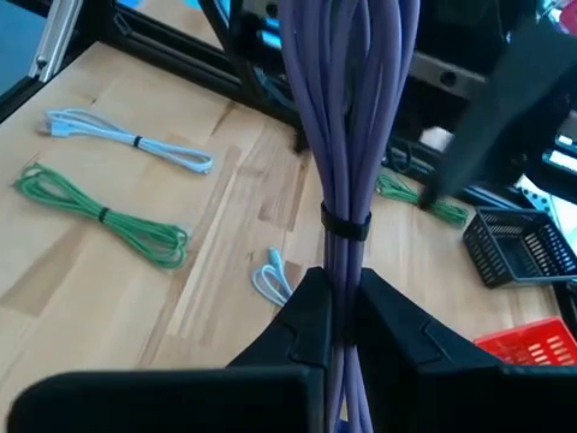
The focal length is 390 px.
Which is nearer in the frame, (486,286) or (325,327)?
(325,327)

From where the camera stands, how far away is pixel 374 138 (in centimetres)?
8.4

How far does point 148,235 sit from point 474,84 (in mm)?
309

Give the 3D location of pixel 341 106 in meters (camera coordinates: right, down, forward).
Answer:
(0.012, -0.023, 0.083)

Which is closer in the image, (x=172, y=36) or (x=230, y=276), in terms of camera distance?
(x=230, y=276)

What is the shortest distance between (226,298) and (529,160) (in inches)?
11.40

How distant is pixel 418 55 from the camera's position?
151mm

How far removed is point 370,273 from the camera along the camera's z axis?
99 mm

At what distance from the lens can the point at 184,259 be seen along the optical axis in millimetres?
367

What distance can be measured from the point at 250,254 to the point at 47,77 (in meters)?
0.304

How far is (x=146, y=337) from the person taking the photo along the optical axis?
32.6cm

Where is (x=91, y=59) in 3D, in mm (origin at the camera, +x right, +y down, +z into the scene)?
(-243, -194, 491)

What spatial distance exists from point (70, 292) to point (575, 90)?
35.6 cm

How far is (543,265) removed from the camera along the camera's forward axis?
1.809 ft

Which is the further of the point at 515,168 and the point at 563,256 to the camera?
the point at 563,256

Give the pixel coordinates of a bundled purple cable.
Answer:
(346, 143)

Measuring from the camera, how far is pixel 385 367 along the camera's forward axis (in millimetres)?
69

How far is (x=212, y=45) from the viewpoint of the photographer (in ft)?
1.887
